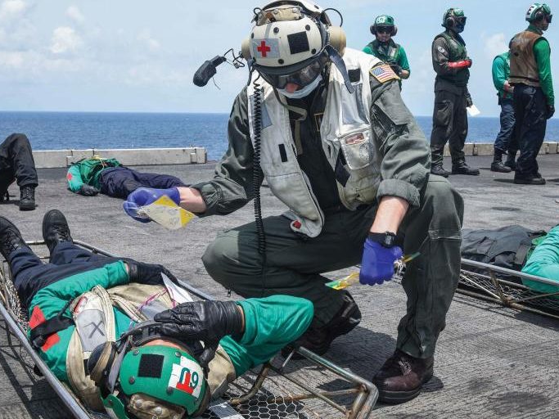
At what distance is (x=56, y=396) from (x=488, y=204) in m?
7.53

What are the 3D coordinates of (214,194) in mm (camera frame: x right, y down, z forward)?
(-359, -83, 3947)

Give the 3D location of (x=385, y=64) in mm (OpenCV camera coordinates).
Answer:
(591, -813, 3963)

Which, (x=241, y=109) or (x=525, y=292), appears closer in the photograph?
(x=241, y=109)

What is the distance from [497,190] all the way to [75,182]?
21.9 feet

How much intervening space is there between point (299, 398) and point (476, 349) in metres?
1.46

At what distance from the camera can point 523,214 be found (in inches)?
362

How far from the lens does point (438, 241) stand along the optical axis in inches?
141

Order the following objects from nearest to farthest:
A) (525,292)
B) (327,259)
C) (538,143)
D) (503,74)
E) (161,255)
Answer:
(327,259) < (525,292) < (161,255) < (538,143) < (503,74)

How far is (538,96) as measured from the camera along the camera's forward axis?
12.1 m

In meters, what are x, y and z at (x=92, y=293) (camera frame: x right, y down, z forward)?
(-0.96, 0.43, 3.73)

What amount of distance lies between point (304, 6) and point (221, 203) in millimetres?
1156

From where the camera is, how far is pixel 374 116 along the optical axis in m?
3.76

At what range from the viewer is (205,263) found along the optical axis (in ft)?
13.7

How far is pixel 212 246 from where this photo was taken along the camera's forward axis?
13.7ft

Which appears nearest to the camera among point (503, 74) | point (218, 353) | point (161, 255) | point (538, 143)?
point (218, 353)

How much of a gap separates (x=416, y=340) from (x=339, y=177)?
3.16ft

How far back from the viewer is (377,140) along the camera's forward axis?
379 centimetres

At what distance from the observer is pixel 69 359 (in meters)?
3.22

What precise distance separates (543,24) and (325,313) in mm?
9616

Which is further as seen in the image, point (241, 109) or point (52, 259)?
point (52, 259)

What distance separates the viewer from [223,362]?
3.22 m
